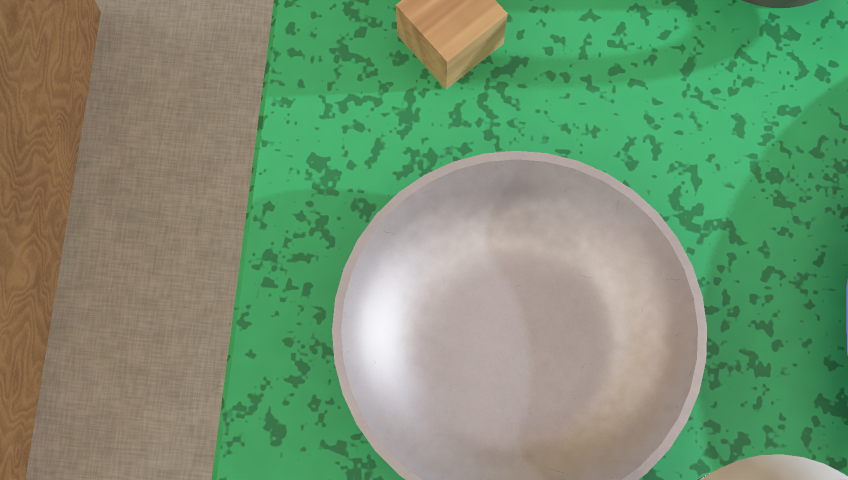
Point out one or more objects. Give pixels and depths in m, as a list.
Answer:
- block (451, 34): 0.506 m

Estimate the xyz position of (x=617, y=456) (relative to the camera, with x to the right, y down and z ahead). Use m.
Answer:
(0.063, 0.071, 0.481)

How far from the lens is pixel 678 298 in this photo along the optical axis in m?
0.491

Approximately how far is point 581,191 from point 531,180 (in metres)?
0.017

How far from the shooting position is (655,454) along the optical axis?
472 millimetres

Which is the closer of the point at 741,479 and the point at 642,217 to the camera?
the point at 741,479

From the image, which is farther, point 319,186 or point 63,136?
point 63,136

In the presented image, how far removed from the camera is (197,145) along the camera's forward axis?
4.735ft

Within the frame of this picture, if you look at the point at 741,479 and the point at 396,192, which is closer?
the point at 741,479

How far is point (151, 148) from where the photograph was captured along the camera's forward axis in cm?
144.2

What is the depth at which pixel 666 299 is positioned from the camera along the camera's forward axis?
1.622 feet

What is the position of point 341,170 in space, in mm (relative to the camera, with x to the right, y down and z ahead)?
(-29, -25, 522)

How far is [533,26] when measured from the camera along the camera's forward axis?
536 mm

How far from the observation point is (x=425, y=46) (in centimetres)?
51.3

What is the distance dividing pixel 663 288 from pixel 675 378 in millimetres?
31

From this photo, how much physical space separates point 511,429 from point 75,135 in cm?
101.4

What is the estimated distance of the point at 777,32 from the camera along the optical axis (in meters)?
0.535
